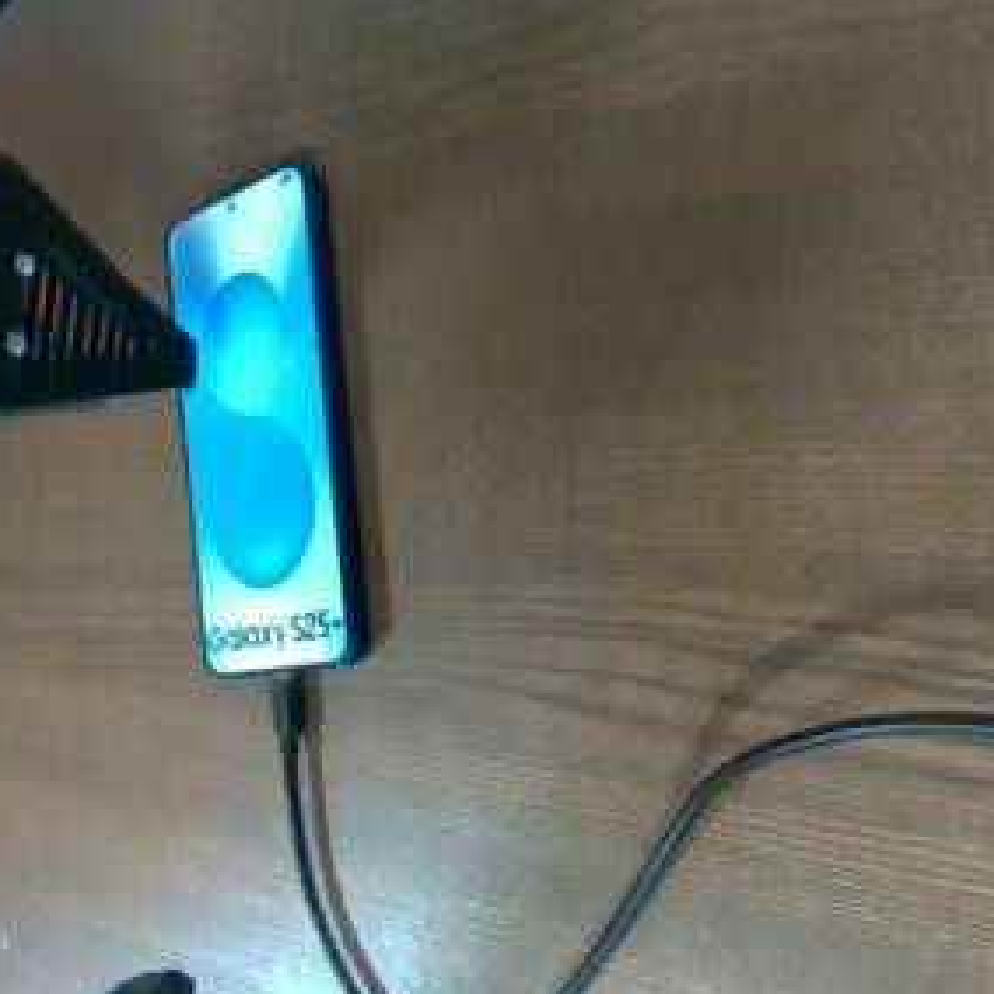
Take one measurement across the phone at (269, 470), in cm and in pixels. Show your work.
Physical size ≈ 15.6 cm
Edges: (243, 191), (288, 669)
Apparent size = √((288 - 243)² + (669 - 191)²) = 480 px
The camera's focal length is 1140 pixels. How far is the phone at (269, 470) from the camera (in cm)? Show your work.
Depth = focal length × physical size / apparent size = 1140 × 15.6 / 480 = 37.0 cm
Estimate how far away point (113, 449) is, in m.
0.429
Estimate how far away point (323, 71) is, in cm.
36.1
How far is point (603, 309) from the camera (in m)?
0.305
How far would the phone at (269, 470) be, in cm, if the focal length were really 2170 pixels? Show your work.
Depth = focal length × physical size / apparent size = 2170 × 15.6 / 480 = 70.5 cm
